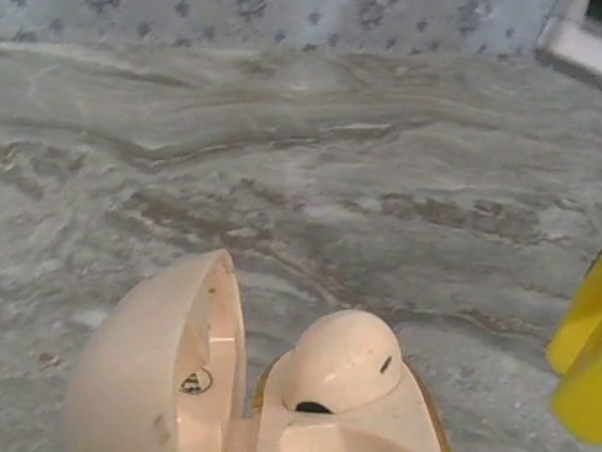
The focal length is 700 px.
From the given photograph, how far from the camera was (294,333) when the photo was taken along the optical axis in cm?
33.7

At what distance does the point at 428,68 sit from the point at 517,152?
0.417 feet

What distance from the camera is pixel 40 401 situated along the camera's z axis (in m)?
0.27

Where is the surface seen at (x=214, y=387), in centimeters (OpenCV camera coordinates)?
(-1.1, 2.1, 9.2)

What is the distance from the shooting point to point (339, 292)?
1.209 ft

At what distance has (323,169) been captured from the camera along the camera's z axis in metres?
0.46

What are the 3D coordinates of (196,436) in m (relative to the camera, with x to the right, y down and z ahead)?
(-0.011, 0.022, 0.070)

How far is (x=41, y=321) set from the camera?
305 mm

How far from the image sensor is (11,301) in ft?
1.02

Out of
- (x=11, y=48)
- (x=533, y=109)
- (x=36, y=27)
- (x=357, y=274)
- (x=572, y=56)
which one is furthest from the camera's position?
(x=533, y=109)

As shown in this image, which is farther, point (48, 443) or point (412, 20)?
point (412, 20)

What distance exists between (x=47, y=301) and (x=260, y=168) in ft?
0.55

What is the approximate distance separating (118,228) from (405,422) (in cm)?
30.4

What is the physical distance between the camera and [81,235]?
352mm

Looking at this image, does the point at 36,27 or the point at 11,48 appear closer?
the point at 11,48

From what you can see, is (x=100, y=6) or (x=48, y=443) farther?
(x=100, y=6)

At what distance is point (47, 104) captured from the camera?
0.43 m

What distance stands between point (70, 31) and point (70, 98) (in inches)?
4.10

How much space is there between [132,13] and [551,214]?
0.34 m

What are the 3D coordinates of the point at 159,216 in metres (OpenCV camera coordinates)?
(-0.075, -0.005, 0.380)

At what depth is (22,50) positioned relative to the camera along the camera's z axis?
0.47m

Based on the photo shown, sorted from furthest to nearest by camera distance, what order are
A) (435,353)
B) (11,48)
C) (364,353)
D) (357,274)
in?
1. (11,48)
2. (357,274)
3. (435,353)
4. (364,353)

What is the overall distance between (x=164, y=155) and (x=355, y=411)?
1.174ft
